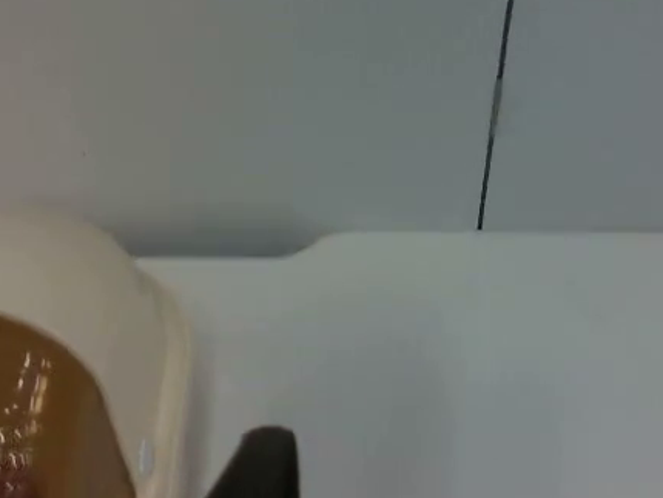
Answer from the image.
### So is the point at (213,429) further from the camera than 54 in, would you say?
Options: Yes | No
No

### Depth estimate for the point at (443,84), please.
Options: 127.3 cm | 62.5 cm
62.5 cm

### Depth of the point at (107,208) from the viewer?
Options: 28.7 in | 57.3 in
28.7 in

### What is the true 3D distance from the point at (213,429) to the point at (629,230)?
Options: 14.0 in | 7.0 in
14.0 in

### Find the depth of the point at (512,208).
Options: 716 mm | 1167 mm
716 mm

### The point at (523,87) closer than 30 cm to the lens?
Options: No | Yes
No

